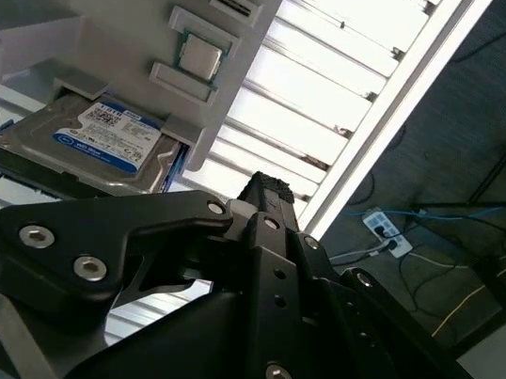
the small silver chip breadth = 33mm
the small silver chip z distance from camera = 314mm
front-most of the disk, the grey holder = The disk
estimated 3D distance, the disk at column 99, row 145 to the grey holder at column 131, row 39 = 114mm
